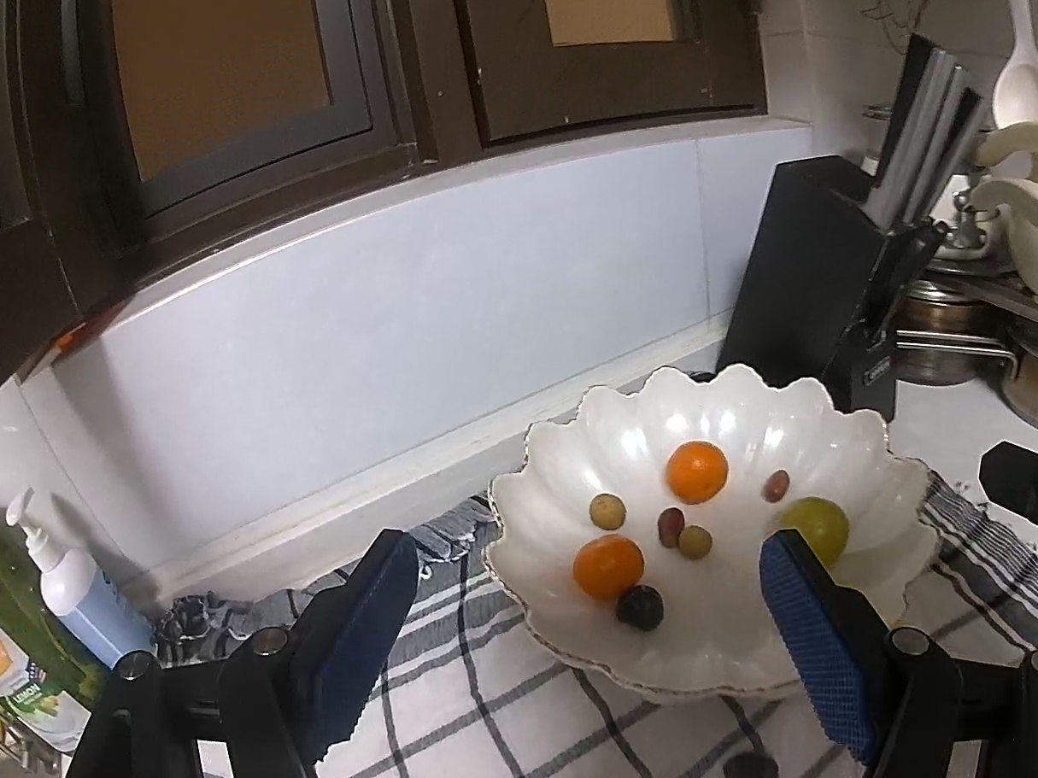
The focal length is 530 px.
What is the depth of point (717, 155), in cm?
44.9
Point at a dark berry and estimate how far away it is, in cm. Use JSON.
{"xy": [639, 607], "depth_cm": 29.5}
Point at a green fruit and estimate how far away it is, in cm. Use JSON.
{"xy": [819, 518], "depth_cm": 29.9}
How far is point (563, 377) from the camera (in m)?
0.46
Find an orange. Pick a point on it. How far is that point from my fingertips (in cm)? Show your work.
Where the fingertips would meet: at (587, 533), depth ≈ 13.1 cm
Orange: at (696, 469), depth ≈ 36.6 cm
Forward = object depth - fingertip depth = 36.6 - 13.1 = 23.5 cm
Right of the fingertips ≈ 7.7 cm
Down from the fingertips ≈ 1.7 cm
Total distance = √(forward² + right² + down²) = √(23.5² + 7.7² + 1.7²) = 24.8 cm
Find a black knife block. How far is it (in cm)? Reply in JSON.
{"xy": [824, 276], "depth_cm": 35.4}
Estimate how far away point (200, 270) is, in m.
0.28
